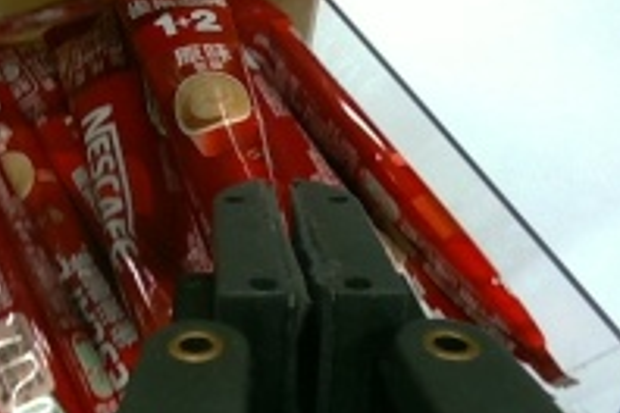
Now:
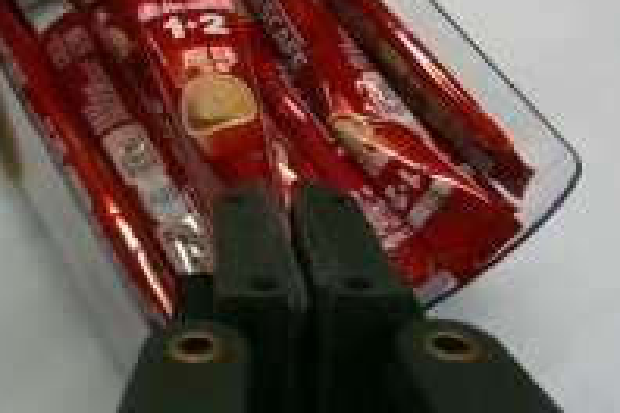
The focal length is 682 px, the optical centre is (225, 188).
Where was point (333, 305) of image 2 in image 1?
on the gripper
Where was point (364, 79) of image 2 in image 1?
hidden
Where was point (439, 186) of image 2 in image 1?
hidden
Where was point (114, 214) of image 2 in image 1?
out of view
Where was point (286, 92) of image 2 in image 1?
hidden
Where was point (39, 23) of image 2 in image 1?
out of view
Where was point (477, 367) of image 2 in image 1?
on the gripper
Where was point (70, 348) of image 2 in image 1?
out of view
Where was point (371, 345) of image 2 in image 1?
on the gripper
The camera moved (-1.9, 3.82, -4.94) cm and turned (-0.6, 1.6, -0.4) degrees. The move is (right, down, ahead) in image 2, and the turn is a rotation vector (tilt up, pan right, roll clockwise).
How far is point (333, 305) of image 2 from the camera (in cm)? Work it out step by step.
In image 1: it moves with the camera, so can't triangulate
Depth by eye ≈ 7.7 cm
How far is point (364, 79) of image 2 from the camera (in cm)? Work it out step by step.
In image 1: hidden, so can't triangulate
Depth by eye ≈ 19.8 cm
